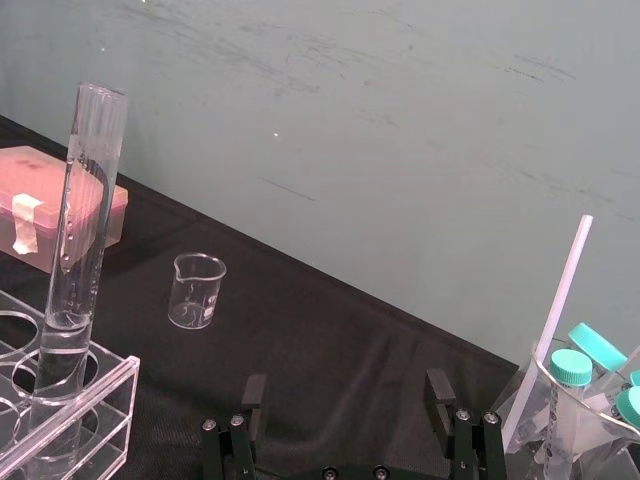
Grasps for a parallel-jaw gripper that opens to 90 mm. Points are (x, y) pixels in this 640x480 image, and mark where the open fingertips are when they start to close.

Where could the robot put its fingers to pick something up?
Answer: [[154, 290], [231, 302]]

